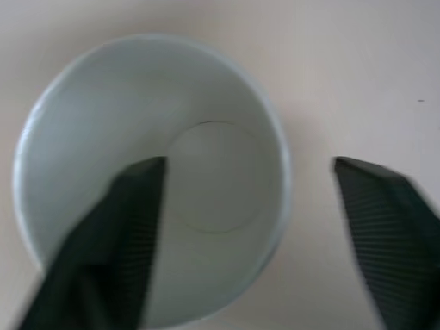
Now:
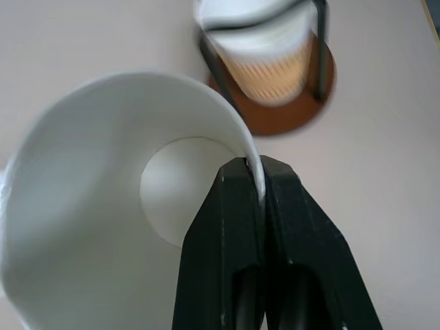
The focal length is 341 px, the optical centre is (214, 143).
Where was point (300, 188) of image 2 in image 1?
on the gripper
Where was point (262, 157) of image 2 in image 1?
on the gripper
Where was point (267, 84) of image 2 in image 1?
out of view
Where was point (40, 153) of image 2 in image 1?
moved
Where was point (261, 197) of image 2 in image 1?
on the gripper
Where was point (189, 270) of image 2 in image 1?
on the gripper
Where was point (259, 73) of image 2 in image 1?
out of view
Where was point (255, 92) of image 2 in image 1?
out of view
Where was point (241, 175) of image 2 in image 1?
on the gripper
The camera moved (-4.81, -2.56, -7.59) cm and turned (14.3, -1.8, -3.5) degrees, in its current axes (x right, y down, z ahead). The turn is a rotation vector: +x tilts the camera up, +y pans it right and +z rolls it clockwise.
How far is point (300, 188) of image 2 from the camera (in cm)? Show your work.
In image 1: it moves with the camera, so can't triangulate
Depth ≈ 7.2 cm
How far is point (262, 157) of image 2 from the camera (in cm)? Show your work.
In image 1: it moves with the camera, so can't triangulate
Depth ≈ 8.5 cm
